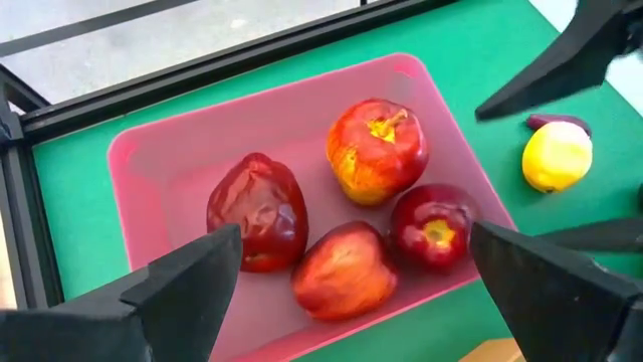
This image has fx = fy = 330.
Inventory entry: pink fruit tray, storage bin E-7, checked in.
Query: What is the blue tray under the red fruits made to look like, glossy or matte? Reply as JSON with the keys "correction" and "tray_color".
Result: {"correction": "The tray under the red fruits is not blue; it is pink.", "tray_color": "pink"}
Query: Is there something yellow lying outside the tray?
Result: Yes, a small yellow fruit-like object is lying to the right of the tray.
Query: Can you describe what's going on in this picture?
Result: A pink tray holding several red fruits, which look like apples or fake ones, sits on a green surface. Dark gripper fingers reach in from the edges, and a small yellow fruit-like object lies outside the tray on the right. A black frame runs along the top and left side.
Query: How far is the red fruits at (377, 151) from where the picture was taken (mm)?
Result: 228 mm
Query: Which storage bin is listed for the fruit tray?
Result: The fruit tray is listed in storage bin E-7.
